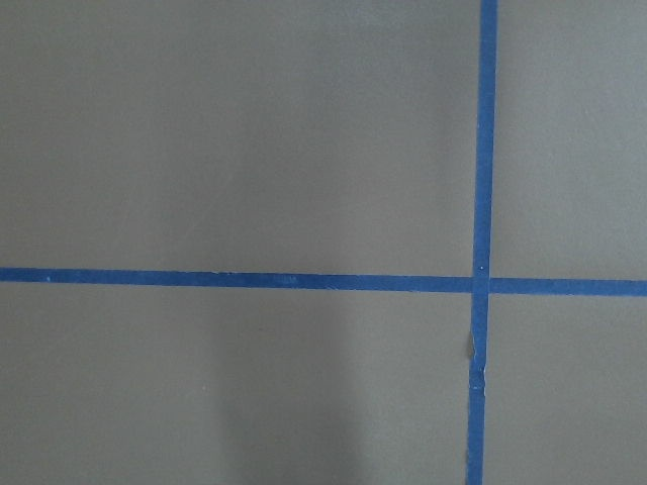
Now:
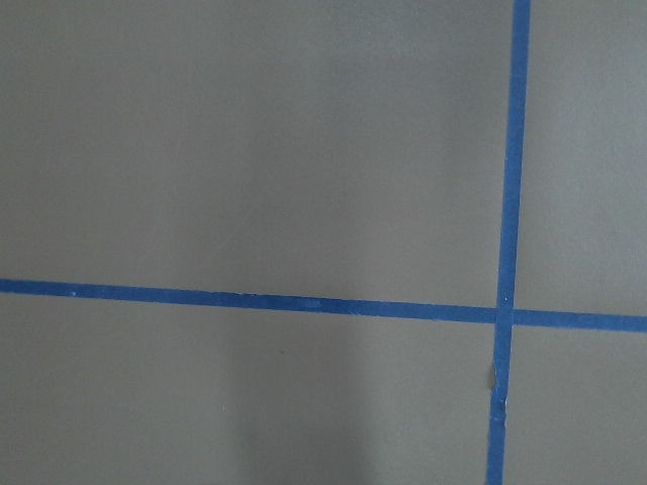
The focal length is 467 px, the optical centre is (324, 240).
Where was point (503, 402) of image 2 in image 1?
[482, 371]
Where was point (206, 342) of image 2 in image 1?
[184, 322]
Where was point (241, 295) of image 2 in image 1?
[217, 274]
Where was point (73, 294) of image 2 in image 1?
[47, 279]
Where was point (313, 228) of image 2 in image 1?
[287, 204]
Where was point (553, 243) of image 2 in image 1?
[527, 209]
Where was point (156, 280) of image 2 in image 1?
[130, 262]
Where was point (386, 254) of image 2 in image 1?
[361, 227]
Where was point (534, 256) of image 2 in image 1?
[508, 223]
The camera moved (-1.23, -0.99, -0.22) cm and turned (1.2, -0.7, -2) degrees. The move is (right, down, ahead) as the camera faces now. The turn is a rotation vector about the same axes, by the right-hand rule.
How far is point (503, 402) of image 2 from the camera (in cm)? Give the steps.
Same point in image 1: (482, 371)
Lens distortion: small
With the camera's turn undone = (482, 371) rotated by (-1.2, 0.7, 2) degrees = (485, 388)
Disparity in x = 485 - 503 = -18 px
Pixels from centre = 485 - 324 = 161 px
Depth = (focal length · move right - pixels from centre · move ahead) / disparity = (467 · (-1.23) - 161 · (-0.22)) / (-18) = (-574.41 - (-35.42)) / (-18) = -538.99 / (-18) = 29.9 cm
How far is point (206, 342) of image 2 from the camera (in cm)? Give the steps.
Same point in image 1: (184, 322)
Lens distortion: small
With the camera's turn undone = (184, 322) rotated by (-1.2, 0.7, 2) degrees = (187, 327)
Disparity in x = 187 - 206 = -19 px
Pixels from centre = 187 - 324 = -137 px
Depth = (focal length · move right - pixels from centre · move ahead) / disparity = (467 · (-1.23) - (-137) · (-0.22)) / (-19) = (-574.41 - 30.14) / (-19) = -604.55 / (-19) = 31.8 cm
